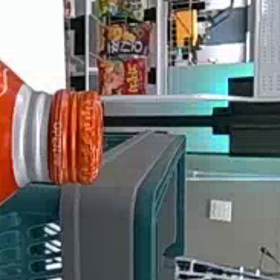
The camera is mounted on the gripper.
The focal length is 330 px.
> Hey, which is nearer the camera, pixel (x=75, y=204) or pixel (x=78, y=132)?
pixel (x=78, y=132)
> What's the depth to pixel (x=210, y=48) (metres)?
7.72
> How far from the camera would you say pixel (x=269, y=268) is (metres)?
2.21
